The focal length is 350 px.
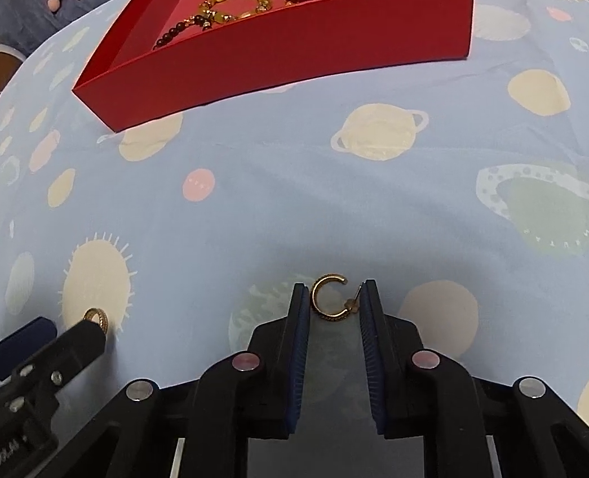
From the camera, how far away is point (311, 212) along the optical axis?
0.147m

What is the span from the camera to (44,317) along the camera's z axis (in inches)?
6.97

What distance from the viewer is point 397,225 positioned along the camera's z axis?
13.3cm

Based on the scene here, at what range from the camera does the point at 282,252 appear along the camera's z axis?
0.471 ft

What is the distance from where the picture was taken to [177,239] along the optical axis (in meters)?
0.164

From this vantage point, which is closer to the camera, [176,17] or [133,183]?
[133,183]

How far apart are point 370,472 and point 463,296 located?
7.2 cm

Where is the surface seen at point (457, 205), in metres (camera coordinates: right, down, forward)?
(0.064, -0.013, 0.127)

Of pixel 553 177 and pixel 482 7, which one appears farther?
pixel 482 7

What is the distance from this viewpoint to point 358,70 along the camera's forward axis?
17.1 centimetres

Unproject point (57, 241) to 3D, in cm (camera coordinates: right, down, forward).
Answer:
(-16.2, 0.6, 19.8)

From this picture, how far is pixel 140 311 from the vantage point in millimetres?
155

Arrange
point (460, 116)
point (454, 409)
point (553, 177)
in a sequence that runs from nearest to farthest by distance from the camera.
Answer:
point (454, 409) → point (553, 177) → point (460, 116)

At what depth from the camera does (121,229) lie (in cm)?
18.0

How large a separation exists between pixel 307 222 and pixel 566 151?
0.123 m

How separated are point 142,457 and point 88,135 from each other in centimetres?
25.5

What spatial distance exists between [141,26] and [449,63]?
0.247 meters

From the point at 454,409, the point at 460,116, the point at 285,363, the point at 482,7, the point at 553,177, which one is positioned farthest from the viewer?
the point at 482,7

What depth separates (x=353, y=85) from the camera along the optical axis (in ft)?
0.551

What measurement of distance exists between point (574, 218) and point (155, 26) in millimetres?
339

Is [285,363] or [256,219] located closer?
[285,363]

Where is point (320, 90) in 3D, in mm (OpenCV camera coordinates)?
(13, -78, 173)

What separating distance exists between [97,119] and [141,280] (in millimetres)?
161
